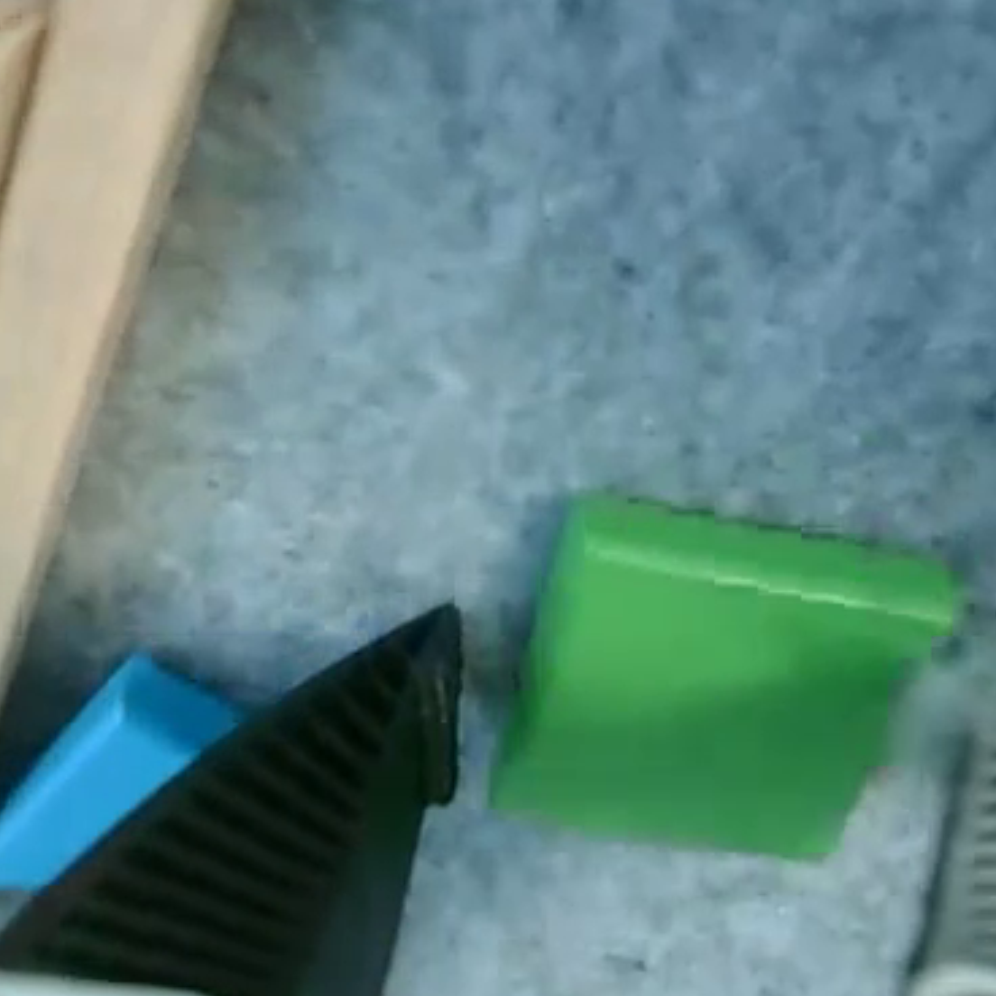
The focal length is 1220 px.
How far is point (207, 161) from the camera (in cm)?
9.3
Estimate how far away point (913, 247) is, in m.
0.096
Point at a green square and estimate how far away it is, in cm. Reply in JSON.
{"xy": [718, 664], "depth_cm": 10.9}
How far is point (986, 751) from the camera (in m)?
0.098
